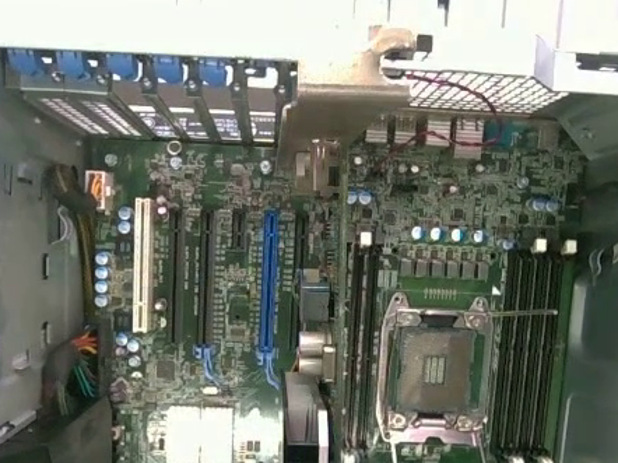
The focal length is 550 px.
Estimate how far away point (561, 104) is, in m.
0.293
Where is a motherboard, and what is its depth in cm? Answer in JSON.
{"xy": [214, 434], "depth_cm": 37.3}
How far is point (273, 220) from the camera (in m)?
0.359
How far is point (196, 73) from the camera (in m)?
0.243
